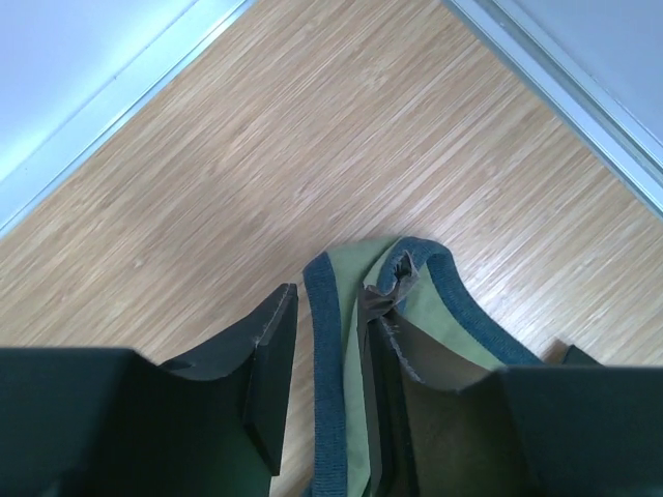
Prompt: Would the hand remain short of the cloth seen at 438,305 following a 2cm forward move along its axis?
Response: yes

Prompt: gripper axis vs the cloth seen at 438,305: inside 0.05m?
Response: no

